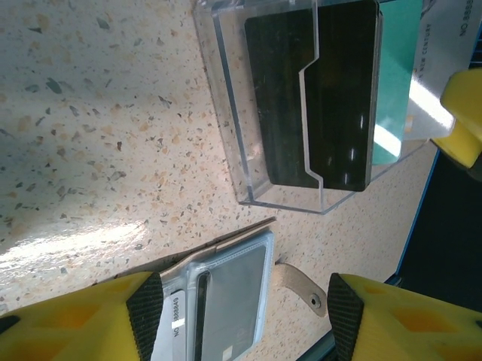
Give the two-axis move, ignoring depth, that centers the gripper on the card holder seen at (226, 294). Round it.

0.01 m left, 0.07 m down

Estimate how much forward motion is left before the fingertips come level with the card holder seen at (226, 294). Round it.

0.06 m

